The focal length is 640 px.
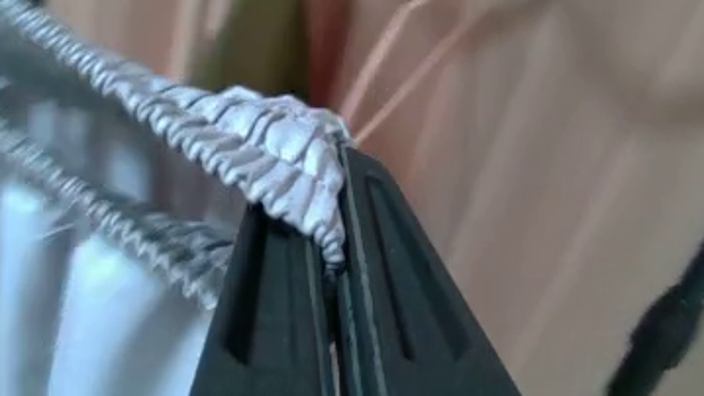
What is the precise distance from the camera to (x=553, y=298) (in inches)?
27.49

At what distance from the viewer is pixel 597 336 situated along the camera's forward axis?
70.0 centimetres

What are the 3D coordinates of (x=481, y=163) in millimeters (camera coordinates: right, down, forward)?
(128, -35, 667)

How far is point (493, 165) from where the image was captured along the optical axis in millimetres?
664

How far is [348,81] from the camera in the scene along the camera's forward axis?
0.677 metres

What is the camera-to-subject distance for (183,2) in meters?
0.712

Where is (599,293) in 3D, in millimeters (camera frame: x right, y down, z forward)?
(247, 96, 679)

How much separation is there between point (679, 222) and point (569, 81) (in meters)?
0.166

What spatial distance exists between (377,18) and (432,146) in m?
0.142

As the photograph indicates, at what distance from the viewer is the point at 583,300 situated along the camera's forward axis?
2.257 feet

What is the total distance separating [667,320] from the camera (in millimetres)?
434

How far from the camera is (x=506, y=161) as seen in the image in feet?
2.161

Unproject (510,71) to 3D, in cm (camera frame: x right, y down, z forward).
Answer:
(14.8, -12.0, 62.6)

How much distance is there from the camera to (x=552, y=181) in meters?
0.651
